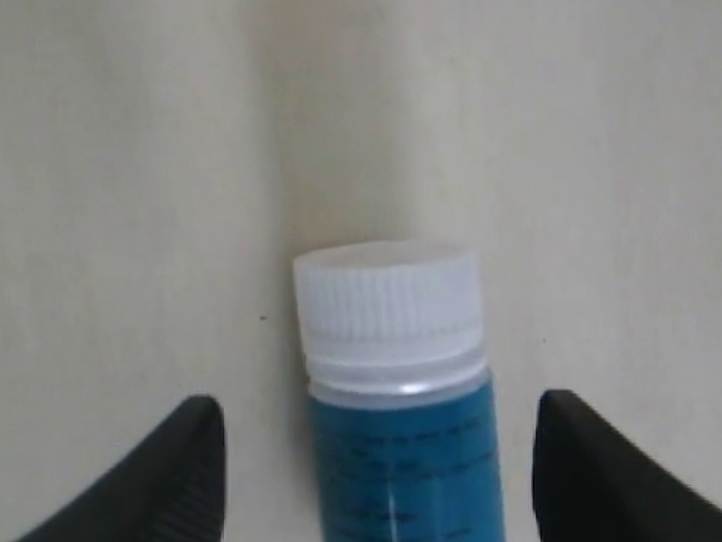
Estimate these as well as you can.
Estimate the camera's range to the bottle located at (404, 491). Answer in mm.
about 135 mm

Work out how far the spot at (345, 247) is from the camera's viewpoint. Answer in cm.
about 16.4 cm

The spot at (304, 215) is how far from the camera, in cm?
about 16.0 cm

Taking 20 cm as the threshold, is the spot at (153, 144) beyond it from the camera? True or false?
false

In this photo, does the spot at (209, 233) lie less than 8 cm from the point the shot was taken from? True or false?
false

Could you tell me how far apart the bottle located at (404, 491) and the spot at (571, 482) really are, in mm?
about 48 mm

